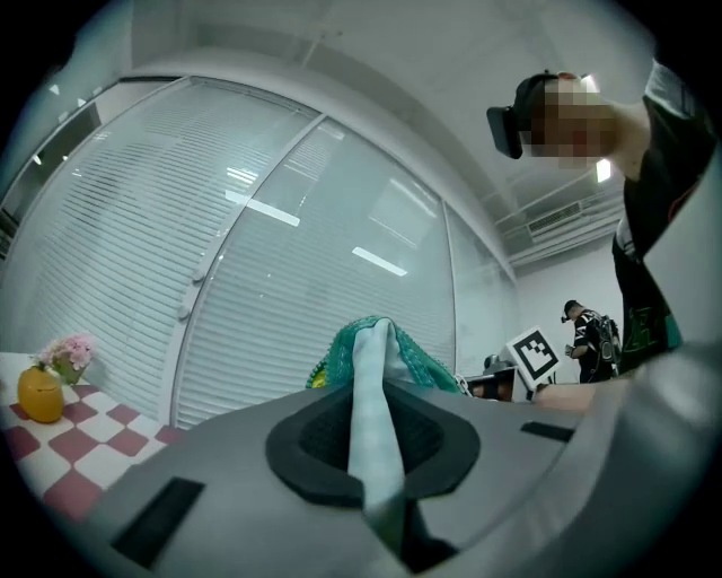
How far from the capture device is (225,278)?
1.255ft

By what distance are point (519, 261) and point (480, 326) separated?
2200 mm

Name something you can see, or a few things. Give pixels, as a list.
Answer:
- pouch [371,373]

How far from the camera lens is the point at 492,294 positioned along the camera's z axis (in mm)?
1385

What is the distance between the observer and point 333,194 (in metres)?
0.657

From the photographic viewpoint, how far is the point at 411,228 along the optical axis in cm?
89.3

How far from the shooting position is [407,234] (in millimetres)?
862

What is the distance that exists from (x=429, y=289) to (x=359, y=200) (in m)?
0.555

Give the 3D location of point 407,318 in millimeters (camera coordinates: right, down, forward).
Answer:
(195, 120, 707)

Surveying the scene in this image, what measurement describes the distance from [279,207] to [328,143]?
0.552 m

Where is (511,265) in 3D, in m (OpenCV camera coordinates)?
(2.519, -0.420, 2.317)

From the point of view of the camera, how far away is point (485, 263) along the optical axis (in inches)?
58.09

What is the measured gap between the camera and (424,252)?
0.901 m

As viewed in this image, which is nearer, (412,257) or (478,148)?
(412,257)

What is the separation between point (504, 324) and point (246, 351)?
208.8cm

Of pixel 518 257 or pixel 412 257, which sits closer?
pixel 412 257

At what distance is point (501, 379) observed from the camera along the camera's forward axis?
0.529 feet

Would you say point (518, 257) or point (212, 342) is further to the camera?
point (518, 257)
